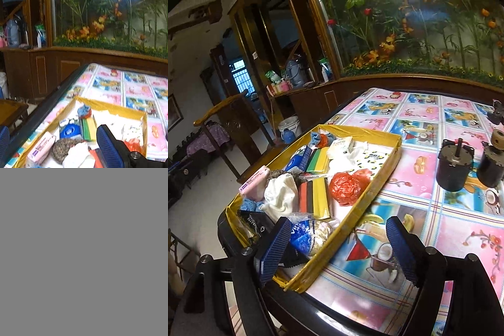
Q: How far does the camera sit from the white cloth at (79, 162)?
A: 22.1 cm.
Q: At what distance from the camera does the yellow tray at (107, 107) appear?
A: 42.0 cm.
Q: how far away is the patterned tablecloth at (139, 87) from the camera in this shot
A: 64.4 cm.
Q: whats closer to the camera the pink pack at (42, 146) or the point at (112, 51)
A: The pink pack at (42, 146).
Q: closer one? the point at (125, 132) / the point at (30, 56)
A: The point at (125, 132).
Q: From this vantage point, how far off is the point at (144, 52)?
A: 143.1 cm.
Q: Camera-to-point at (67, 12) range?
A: 145.3 cm.
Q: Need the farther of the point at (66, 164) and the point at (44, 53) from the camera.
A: The point at (44, 53).
